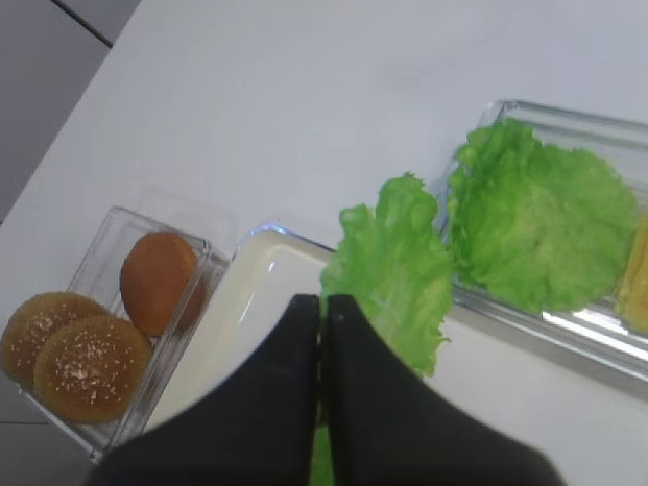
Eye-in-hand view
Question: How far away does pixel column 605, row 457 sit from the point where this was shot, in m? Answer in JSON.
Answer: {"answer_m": 0.307}

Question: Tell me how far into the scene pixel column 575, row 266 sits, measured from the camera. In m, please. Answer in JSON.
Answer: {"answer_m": 0.320}

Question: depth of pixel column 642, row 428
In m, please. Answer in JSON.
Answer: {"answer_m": 0.304}

